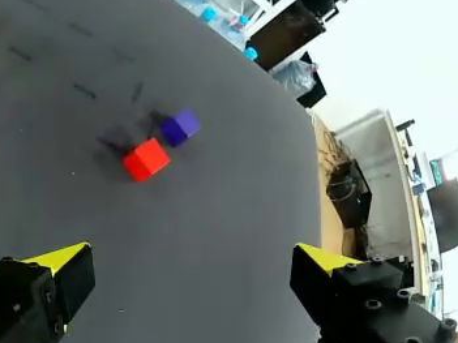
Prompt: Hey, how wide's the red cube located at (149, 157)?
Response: That'd be about 4.2 centimetres.

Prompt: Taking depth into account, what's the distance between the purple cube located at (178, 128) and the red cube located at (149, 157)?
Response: Best guess: 6.1 centimetres.

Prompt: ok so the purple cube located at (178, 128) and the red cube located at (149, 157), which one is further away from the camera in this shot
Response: That would be the purple cube.

